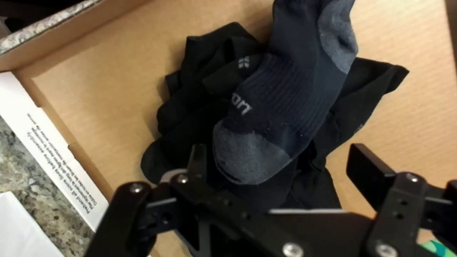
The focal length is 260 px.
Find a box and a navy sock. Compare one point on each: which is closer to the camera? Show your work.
Box: pixel (89, 69), depth ≈ 23.7 cm
Navy sock: pixel (283, 100), depth ≈ 18.7 cm
Depths: 18.7 < 23.7
Closer to the camera: navy sock
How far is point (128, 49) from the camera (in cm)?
23.3
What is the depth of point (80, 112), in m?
0.249
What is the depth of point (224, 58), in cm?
21.6
